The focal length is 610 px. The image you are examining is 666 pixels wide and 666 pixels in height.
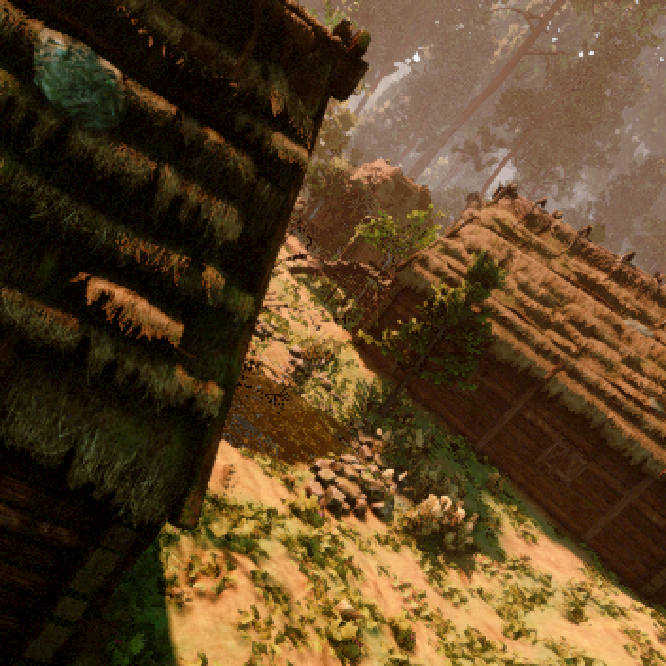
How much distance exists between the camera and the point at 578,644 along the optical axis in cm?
1431

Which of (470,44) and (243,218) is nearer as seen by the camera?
(243,218)

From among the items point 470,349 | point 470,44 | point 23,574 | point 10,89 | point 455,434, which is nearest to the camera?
point 10,89

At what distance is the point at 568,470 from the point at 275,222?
17.0m

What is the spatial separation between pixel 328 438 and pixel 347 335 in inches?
260

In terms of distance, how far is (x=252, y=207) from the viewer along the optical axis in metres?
6.79

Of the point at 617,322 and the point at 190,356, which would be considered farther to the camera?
the point at 617,322

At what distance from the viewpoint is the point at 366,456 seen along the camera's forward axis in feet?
60.2

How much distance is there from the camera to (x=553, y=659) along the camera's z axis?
13.5 m

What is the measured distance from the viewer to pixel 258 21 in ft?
23.9

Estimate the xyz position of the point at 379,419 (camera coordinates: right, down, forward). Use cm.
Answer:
(140, 288, 2098)

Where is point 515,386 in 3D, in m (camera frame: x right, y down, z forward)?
(5.88, 1.78, 21.61)

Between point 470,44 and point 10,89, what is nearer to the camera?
point 10,89

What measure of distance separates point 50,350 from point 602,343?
2000 centimetres

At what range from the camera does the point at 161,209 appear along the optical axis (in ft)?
19.7

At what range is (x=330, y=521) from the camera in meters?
14.0

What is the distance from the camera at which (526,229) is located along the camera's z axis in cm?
2444

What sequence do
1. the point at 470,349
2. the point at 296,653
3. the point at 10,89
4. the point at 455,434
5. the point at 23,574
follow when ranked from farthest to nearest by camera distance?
the point at 455,434
the point at 470,349
the point at 296,653
the point at 23,574
the point at 10,89

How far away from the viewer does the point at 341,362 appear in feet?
73.8

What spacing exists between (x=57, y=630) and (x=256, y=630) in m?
3.62

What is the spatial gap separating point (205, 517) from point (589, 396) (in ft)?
45.7

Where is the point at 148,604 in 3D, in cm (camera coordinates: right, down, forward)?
(-267, 390, 842)

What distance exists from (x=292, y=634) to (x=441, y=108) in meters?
82.0
